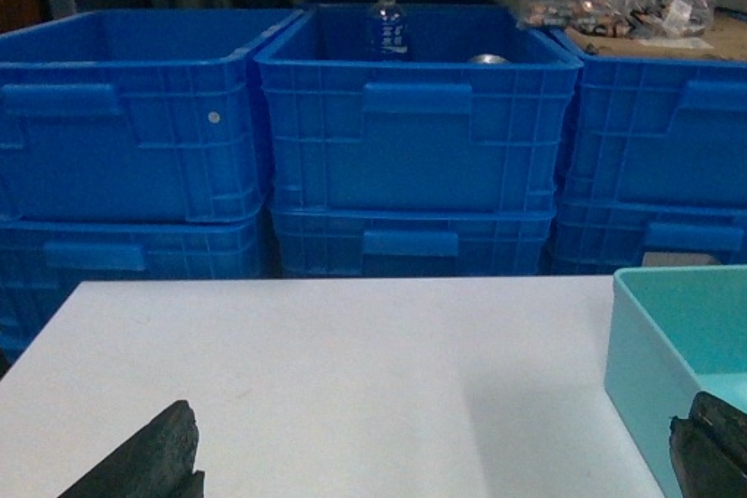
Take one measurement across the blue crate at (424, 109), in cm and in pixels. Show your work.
Actual size ≈ 28.5 cm
Edge pixels: (270, 109), (564, 109)
Size in pixels = 564 − 270 = 294 px
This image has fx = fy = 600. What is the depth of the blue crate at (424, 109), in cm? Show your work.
Distance from the camera = focal length × actual size / size in pixels = 600 × 28.5 / 294 = 58.2 cm
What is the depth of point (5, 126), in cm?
54.3
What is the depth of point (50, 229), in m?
0.592
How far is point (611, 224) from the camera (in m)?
0.667
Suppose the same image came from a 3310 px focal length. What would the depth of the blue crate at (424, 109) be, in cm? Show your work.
Distance from the camera = focal length × actual size / size in pixels = 3310 × 28.5 / 294 = 320.9 cm
